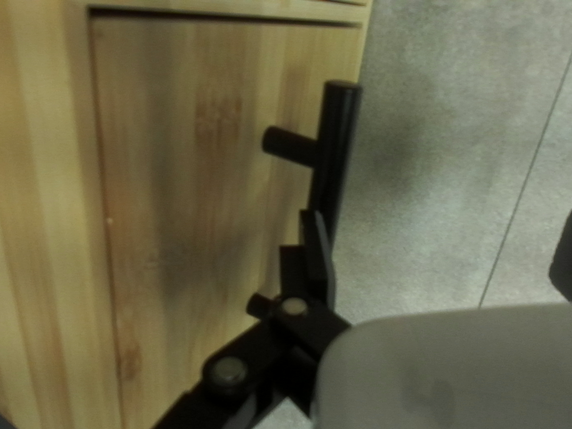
> Tell me if the point at [253, 138] is farther away than the point at [334, 362].
Yes.
> Say which is nearer to the lens: the point at [172, 178] or the point at [377, 208]. Use a full sentence.
In the depth comparison of the point at [172, 178] and the point at [377, 208], the closer one is the point at [172, 178].
> how far away is the point at [243, 298] from the camera in this shot
Measure in cm. Use a full sentence.
The point at [243, 298] lies at roughly 17.7 cm from the camera.
> depth from camera for the point at [531, 320]
Measure in cm. Use a full sentence.
Seen from the camera, the point at [531, 320] lies at a depth of 8.0 cm.
